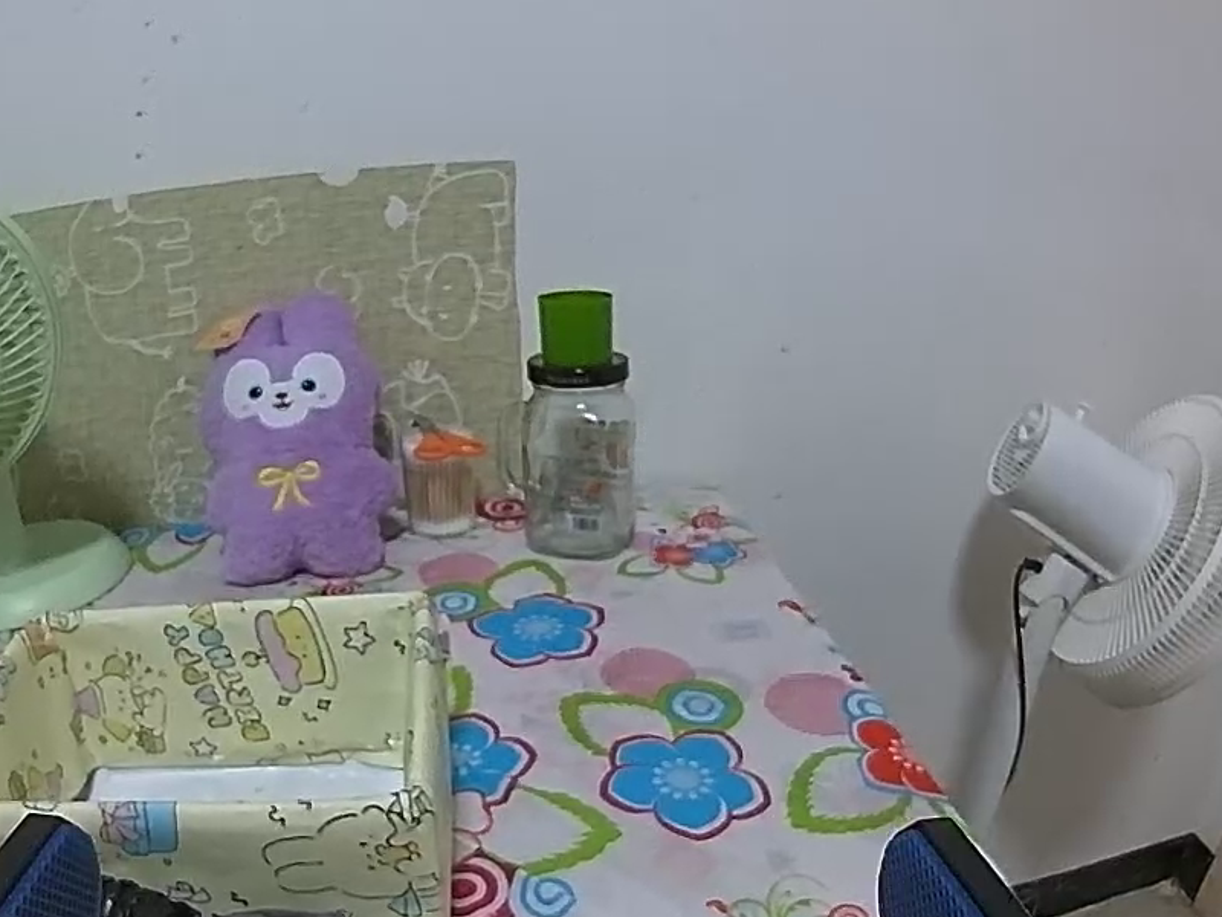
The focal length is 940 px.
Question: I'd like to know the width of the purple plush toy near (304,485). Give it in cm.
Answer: about 12.2 centimeters

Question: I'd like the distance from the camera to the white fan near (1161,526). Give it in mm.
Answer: about 637 millimeters

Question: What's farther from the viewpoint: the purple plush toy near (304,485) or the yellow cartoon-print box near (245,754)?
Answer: the purple plush toy

